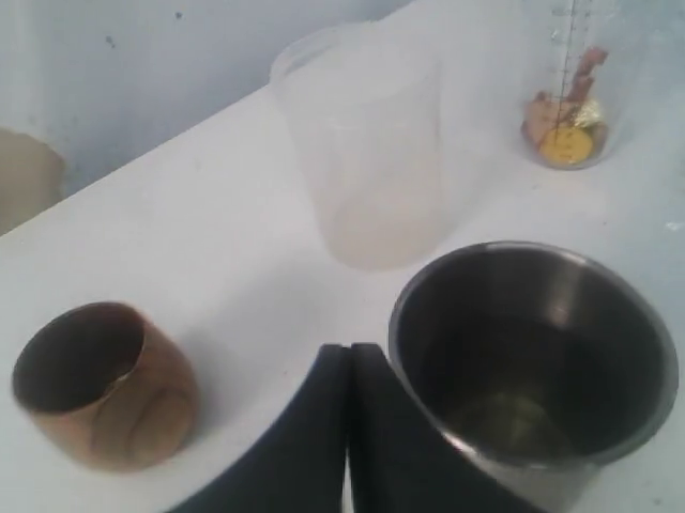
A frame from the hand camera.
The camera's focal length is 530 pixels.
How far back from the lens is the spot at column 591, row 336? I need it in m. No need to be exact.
0.21 m
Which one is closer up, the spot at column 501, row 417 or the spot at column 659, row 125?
the spot at column 501, row 417
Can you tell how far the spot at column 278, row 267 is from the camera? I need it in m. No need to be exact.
0.39 m
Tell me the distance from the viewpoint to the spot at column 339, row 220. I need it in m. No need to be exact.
0.35 m
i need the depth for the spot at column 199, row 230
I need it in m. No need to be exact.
0.43 m
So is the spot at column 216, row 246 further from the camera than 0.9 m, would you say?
no
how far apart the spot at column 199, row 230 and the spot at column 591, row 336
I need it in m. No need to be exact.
0.31 m
